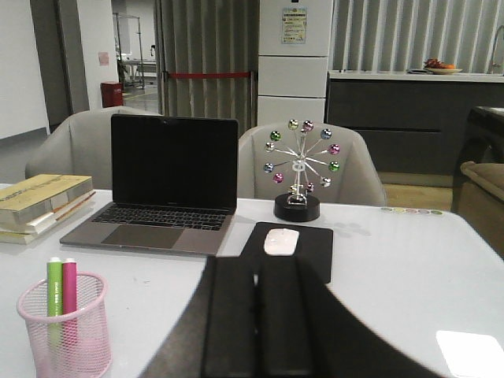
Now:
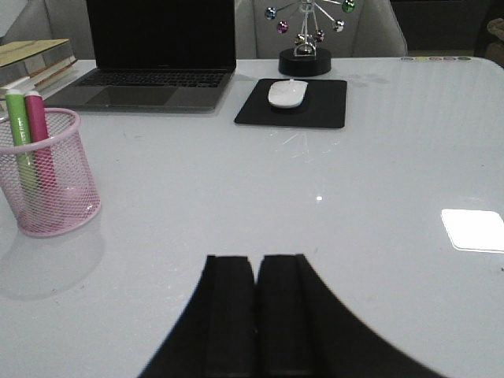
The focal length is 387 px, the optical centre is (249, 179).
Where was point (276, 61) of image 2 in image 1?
[272, 202]
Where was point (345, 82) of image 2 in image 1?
[331, 231]
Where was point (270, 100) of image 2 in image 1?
[266, 250]
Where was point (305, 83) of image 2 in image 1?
[297, 233]
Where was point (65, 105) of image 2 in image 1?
[83, 244]
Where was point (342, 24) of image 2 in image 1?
[328, 181]
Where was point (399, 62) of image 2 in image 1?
[379, 212]
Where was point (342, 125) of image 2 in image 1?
[330, 277]
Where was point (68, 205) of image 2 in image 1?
[83, 360]
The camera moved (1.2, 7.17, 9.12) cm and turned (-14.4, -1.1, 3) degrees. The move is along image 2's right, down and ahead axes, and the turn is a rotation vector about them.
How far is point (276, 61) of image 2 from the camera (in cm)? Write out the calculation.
In image 1: (272, 202)
Lens distortion: small
Without the rotation = (272, 202) rotated by (14.4, 1.1, -3) degrees = (279, 102)
Parallax in y = 102 - 61 = 41 px
Pixels from centre = 102 - 179 = -77 px
Depth = (focal length × move down - pixels from centre × move ahead) / parallax = (387 × 7.17 - (-77) × 9.12) / 41 = (2774.79 - (-702.24)) / 41 = 3477.03 / 41 = 84.8 cm
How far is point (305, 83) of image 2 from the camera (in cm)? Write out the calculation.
In image 1: (297, 233)
Lens distortion: small
Without the rotation = (297, 233) rotated by (14.4, 1.1, -3) degrees = (305, 132)
Parallax in y = 132 - 83 = 49 px
Pixels from centre = 132 - 179 = -47 px
Depth = (focal length × move down - pixels from centre × move ahead) / parallax = (387 × 7.17 - (-47) × 9.12) / 49 = (2774.79 - (-428.64)) / 49 = 3203.43 / 49 = 65.4 cm
